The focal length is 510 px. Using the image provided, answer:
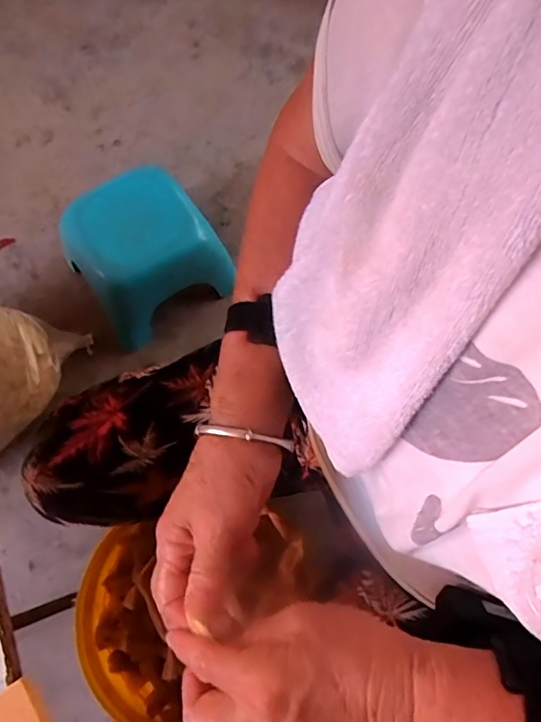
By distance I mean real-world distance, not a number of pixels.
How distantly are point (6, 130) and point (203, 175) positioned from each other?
1.319 feet

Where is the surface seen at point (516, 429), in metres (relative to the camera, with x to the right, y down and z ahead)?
(0.109, 0.030, 0.229)

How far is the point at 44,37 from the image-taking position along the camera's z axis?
3.565 feet

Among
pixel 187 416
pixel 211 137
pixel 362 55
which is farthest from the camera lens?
pixel 211 137

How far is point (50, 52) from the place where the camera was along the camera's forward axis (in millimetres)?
1092

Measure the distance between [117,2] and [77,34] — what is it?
0.410ft

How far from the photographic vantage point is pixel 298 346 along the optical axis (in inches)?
12.27

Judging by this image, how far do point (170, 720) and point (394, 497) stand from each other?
39.9 centimetres

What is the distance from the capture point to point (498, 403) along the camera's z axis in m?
0.231

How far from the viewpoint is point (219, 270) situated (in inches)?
33.42

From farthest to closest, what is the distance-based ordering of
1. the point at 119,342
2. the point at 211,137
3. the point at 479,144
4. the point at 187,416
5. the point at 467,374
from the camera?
the point at 211,137
the point at 119,342
the point at 187,416
the point at 467,374
the point at 479,144

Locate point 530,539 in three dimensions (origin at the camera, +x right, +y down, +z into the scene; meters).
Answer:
(0.116, 0.080, 0.230)

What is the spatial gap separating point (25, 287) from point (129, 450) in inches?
23.10

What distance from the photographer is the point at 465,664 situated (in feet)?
0.861

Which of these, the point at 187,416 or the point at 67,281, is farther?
the point at 67,281

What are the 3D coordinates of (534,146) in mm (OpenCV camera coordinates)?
(85, -69, 166)

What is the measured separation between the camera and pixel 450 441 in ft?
0.858

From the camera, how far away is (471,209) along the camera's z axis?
7.46 inches

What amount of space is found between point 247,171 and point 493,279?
0.885 meters

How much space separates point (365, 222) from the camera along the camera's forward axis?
0.236 m

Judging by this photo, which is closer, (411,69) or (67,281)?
(411,69)

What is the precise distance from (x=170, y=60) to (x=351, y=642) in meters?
1.171

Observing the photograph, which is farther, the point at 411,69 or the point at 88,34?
the point at 88,34
